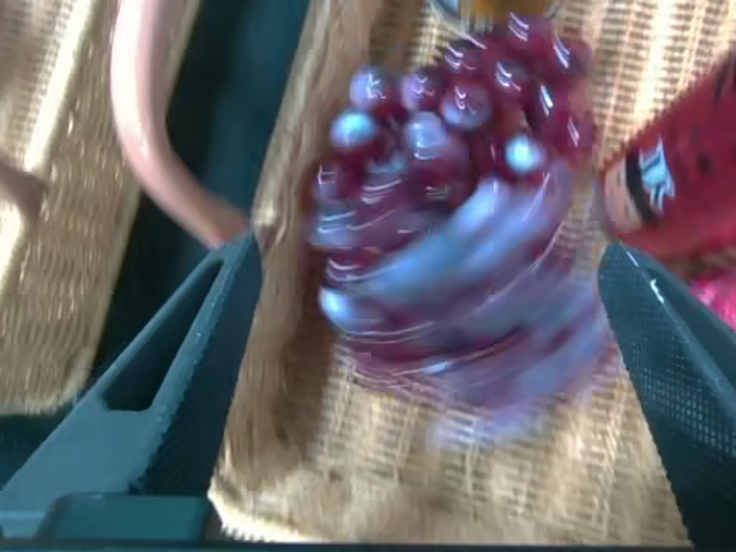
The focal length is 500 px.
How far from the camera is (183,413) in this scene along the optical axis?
8.5 cm

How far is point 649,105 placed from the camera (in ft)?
0.726

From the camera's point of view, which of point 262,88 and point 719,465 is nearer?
point 719,465

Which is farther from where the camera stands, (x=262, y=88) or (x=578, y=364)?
(x=262, y=88)

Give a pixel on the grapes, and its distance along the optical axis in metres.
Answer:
(442, 230), 0.178 metres

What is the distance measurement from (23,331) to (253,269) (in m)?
0.137

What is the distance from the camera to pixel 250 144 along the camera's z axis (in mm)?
253

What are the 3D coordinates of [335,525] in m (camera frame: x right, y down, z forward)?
(-0.012, 0.089, 0.177)

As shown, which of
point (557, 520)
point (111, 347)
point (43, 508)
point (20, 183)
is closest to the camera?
point (43, 508)

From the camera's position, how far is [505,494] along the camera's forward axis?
0.211m

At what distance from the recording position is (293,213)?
0.187m

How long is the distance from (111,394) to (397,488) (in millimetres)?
160

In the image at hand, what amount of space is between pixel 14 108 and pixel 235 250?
226 mm

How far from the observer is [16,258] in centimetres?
18.8

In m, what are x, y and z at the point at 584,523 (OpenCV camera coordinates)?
(0.092, 0.106, 0.205)

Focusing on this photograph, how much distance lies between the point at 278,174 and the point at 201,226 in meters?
0.036

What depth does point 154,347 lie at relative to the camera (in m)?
0.095

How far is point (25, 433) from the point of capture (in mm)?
249
